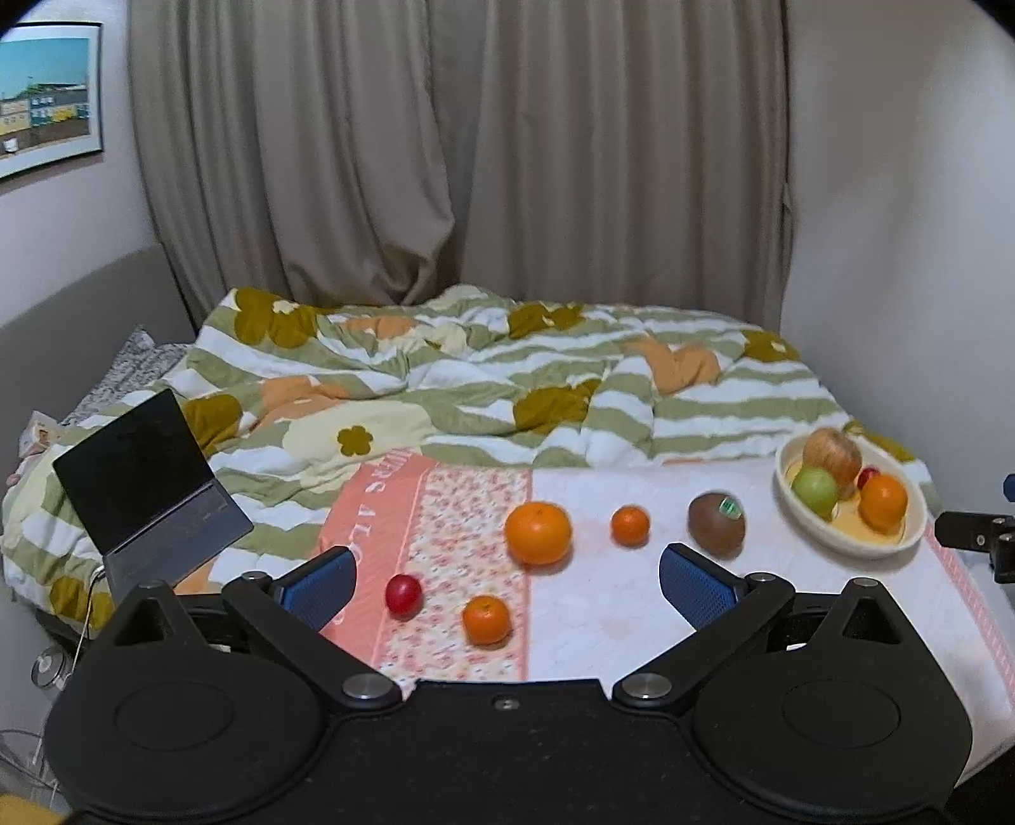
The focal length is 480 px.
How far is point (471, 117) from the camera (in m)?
1.165
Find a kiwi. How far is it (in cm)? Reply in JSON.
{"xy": [717, 522], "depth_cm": 38.2}
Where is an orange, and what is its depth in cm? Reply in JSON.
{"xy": [537, 528], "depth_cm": 38.1}
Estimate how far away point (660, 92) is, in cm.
108.8
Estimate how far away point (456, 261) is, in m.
1.447
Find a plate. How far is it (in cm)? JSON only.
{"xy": [791, 450], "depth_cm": 47.2}
